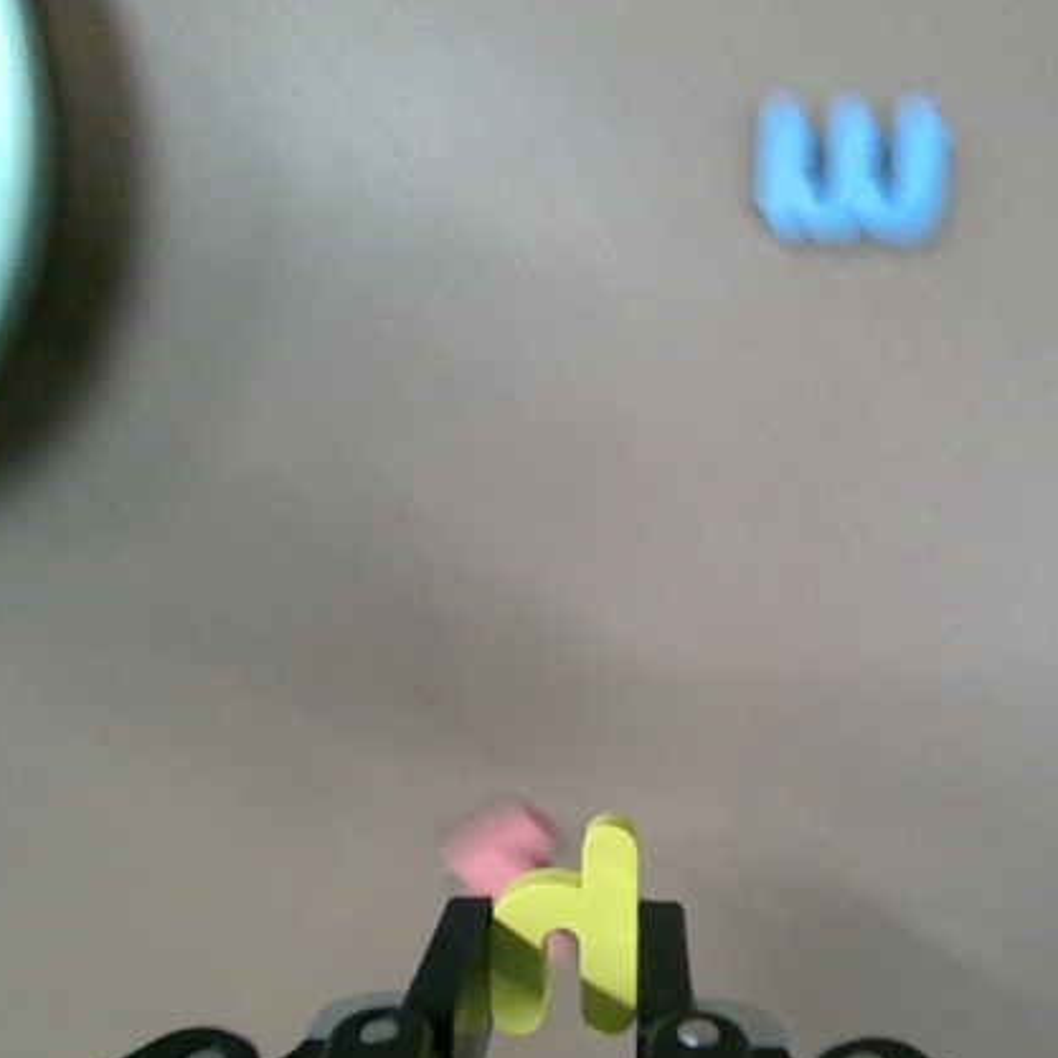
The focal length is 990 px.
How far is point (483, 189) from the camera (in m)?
0.225
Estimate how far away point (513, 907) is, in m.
0.152
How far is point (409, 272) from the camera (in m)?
0.231
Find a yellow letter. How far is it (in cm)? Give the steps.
Position in the image: (597, 901)
Endpoints: (493, 924), (635, 924)
Size in the image = 635 − 493 = 142 px
Actual size ≈ 2.2 cm
Distance from the camera = focal length × actual size ÷ size in the image = 990 × 2.2 ÷ 142 = 15.3 cm
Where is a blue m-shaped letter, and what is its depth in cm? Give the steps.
Position in the image: (879, 191)
Endpoints: (757, 171), (947, 171)
Size in the image = 947 − 757 = 190 px
Actual size ≈ 3.9 cm
Distance from the camera = focal length × actual size ÷ size in the image = 990 × 3.9 ÷ 190 = 20.3 cm
